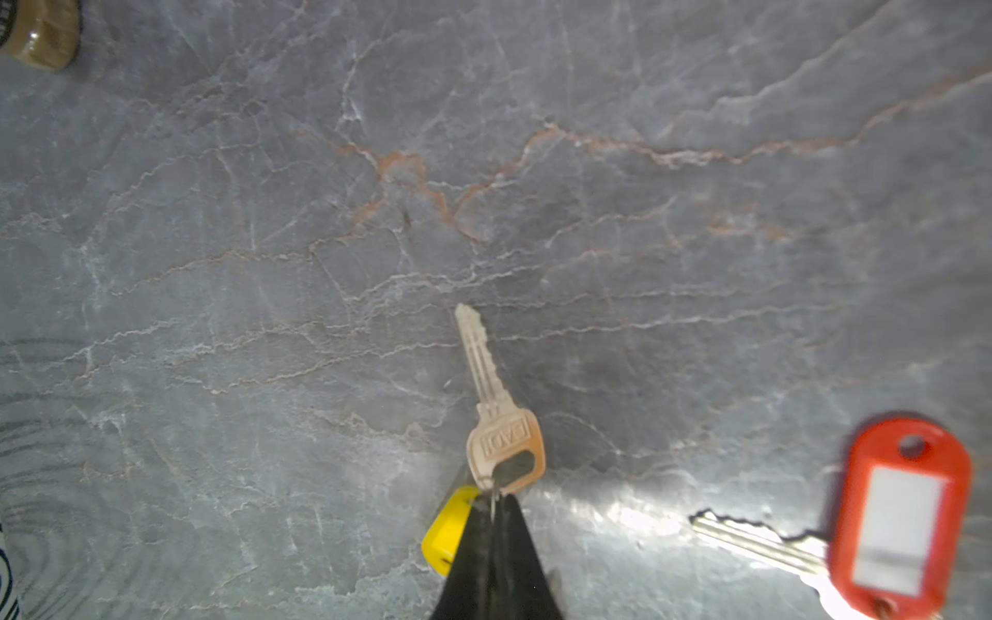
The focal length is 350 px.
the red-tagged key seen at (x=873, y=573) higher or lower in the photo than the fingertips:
Lower
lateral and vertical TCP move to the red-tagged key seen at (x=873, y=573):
4 in to the right; 0 in down
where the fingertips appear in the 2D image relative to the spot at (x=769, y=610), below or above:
Above
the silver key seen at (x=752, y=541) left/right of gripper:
Right
